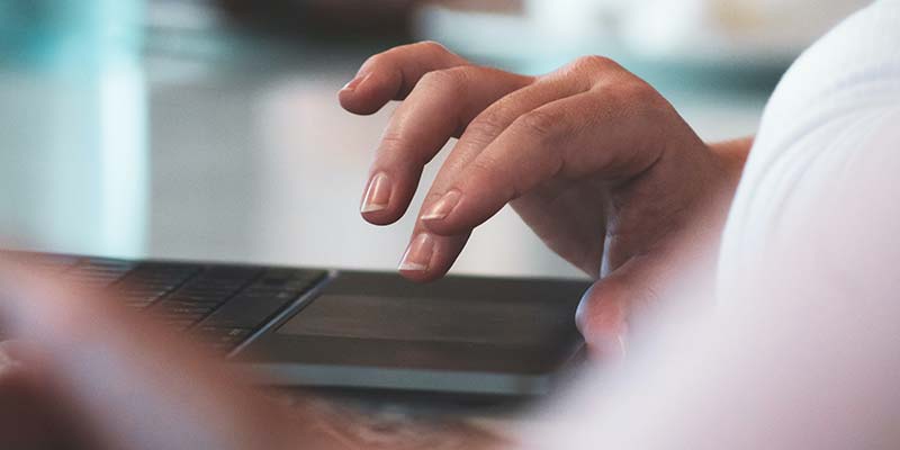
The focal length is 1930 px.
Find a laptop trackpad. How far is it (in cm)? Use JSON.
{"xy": [422, 321], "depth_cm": 66.8}
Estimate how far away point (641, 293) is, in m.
0.698
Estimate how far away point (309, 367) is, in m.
0.608
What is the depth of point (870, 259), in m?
0.469
